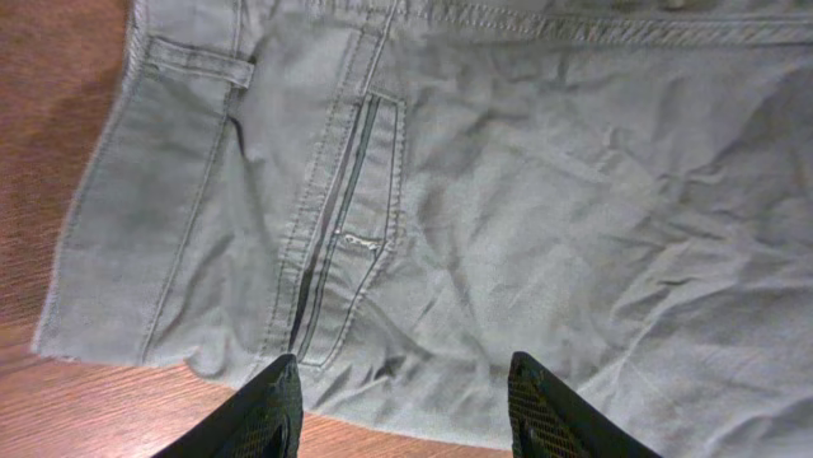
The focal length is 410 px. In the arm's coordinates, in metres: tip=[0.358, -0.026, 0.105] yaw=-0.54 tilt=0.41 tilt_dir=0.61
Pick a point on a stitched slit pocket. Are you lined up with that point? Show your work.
Stitched slit pocket: at (346, 229)
Where the gripper would land: (368, 283)
Offset right in the image ≈ -0.011 m
Offset up in the image ≈ 0.026 m
Image right, in the arm's axes = (cos(yaw), sin(yaw)) = (cos(-0.54), sin(-0.54)) = (0.858, -0.514)
Image up, in the arm's axes = (-sin(yaw), cos(yaw)) = (0.514, 0.858)
Move = offset right · image right + offset up · image up = -0.011 · (0.858, -0.514) + 0.026 · (0.514, 0.858) = (0.004, 0.028) m
Target = tip + move = (0.358, -0.026) + (0.004, 0.028) = (0.362, 0.002) m
Length of the move = √(0.004² + 0.028²) = 0.028 m
Lined up (within 0.02 m)? 0.028 ≥ 0.02, so no
